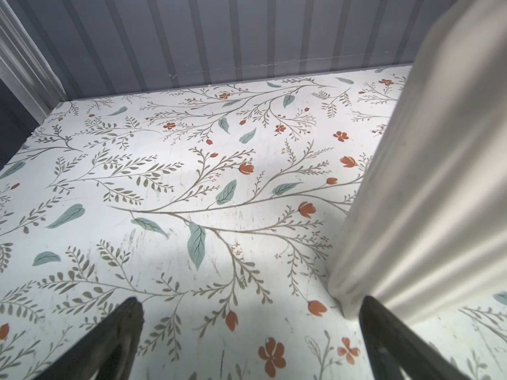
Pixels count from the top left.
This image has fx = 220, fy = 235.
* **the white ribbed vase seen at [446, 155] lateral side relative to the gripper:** right
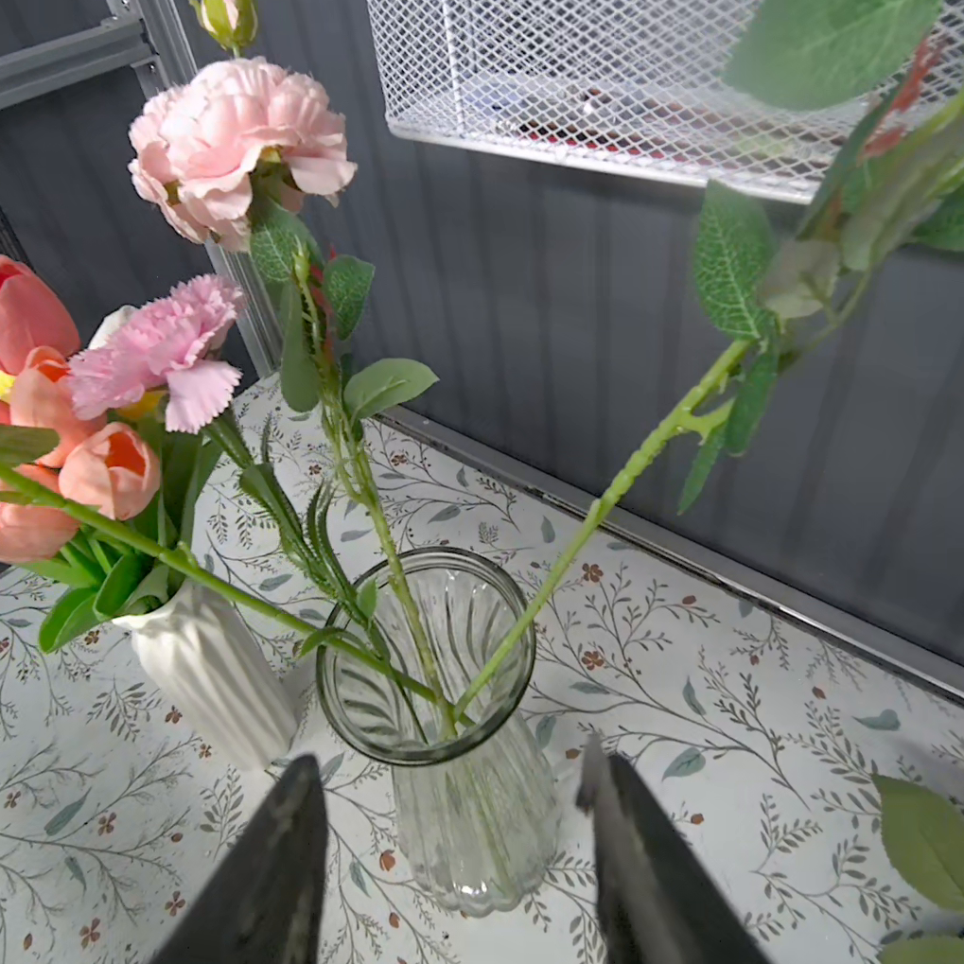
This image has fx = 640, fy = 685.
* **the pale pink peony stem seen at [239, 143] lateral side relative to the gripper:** left
